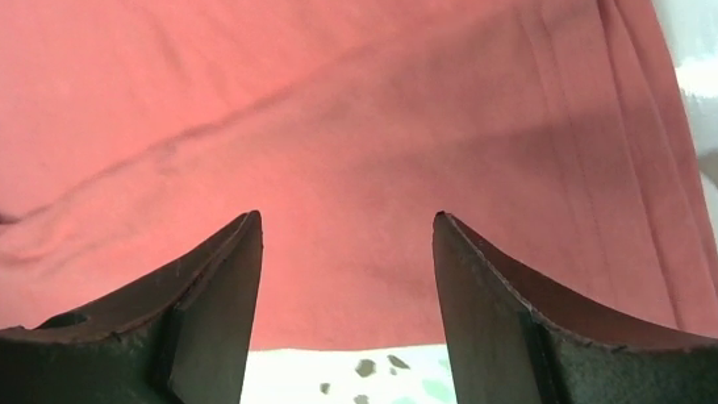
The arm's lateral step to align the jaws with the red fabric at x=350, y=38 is 1 mm to the right.
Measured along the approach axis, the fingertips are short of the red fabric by 70 mm.
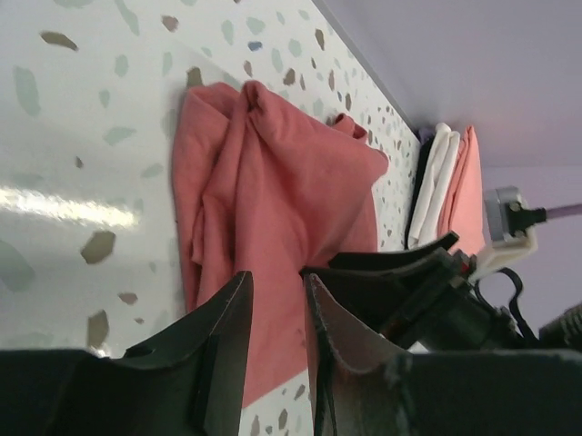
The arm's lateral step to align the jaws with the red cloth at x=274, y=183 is 6 mm to the left.
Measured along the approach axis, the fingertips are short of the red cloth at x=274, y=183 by 98 mm.
